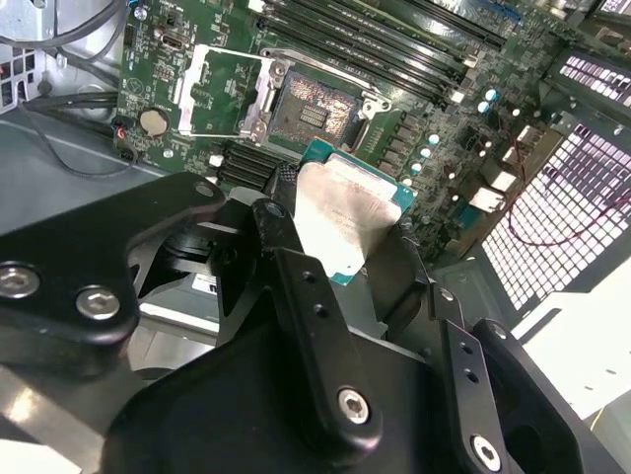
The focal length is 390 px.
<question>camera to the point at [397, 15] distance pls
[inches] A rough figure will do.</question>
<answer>about 10 inches</answer>
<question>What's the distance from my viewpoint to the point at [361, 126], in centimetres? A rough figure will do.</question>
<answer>about 30 centimetres</answer>
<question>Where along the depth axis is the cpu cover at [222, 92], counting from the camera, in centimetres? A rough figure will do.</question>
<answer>about 29 centimetres</answer>
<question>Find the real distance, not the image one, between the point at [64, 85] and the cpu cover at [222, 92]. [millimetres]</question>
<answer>about 131 millimetres</answer>
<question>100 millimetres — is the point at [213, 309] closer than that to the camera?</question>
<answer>no</answer>
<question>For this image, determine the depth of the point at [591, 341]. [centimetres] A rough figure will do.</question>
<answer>about 45 centimetres</answer>
